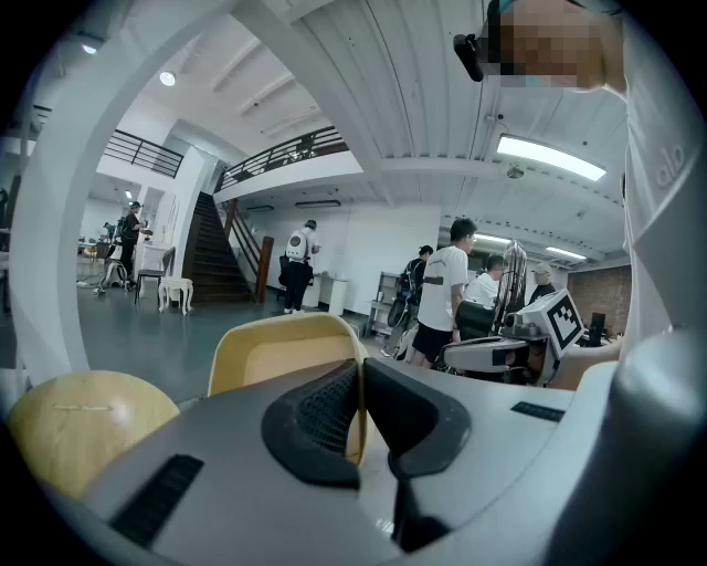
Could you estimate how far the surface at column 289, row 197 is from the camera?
Looks like 403.5cm.
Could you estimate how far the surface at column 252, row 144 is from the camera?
Looks like 484.0cm.
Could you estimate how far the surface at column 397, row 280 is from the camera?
Looks like 332.8cm.
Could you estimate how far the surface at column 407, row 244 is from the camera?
Looks like 331.1cm.
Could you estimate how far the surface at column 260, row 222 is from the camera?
Looks like 462.5cm.
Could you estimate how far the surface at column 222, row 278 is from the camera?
Looks like 273.4cm.
